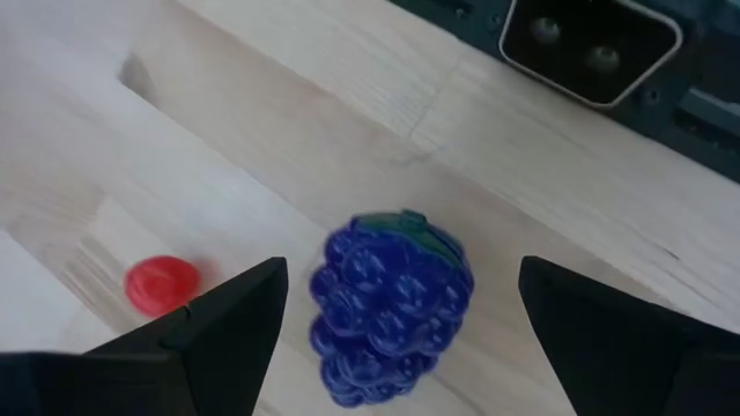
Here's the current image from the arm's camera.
Q: What distance is the surface at (309, 154) from the camera at?
A: The camera is 16 centimeters from the surface at (309, 154).
Q: How far does the camera sit from the surface at (577, 188)?
A: Roughly 13 centimeters.
Q: How far does the surface at (548, 157) lie from the point of view of this shot?
A: The surface at (548, 157) sits about 14 centimeters away.
Q: How far does the camera sit from the surface at (591, 311)?
A: Depth: 8 centimeters.
Q: Which is closer to where the photo was taken from, the surface at (567, 165) or the surface at (681, 325)?
A: The surface at (681, 325) is closer to the camera.
Q: camera to the surface at (338, 383) distance pls
A: Around 11 centimeters.
